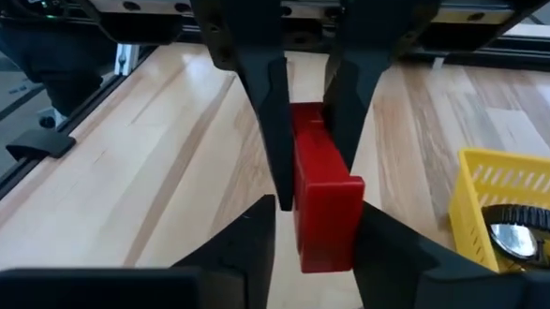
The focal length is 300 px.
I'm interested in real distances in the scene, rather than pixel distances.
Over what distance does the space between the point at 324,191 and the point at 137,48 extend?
0.433 m

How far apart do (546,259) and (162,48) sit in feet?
1.655

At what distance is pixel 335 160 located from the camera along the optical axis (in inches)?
3.54

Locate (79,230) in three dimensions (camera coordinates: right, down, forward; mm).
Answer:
(-153, 60, 239)

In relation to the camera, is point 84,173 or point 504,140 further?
point 504,140

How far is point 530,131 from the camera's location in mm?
320

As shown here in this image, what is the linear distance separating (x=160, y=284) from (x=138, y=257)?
0.704 feet

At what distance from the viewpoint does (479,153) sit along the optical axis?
0.708 ft

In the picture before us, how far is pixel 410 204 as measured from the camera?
254mm

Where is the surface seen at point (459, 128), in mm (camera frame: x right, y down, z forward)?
(201, -28, 324)

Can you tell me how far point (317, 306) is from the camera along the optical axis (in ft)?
0.644

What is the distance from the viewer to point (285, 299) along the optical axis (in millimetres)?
200

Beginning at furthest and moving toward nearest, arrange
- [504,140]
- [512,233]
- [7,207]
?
[504,140] → [7,207] → [512,233]

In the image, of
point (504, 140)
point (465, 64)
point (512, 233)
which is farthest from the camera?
point (465, 64)

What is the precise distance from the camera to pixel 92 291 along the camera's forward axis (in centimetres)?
3.7

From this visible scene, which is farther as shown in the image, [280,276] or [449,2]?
[280,276]

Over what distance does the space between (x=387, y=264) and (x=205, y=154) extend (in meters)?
0.250

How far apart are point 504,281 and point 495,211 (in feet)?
0.697

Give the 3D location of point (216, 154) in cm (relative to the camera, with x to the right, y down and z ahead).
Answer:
(-5.7, 0.0, 30.1)

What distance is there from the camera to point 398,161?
29.0 centimetres

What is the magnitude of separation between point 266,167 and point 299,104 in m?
0.165

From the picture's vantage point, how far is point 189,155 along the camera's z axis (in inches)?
11.76

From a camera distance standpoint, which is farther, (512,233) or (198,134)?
(198,134)
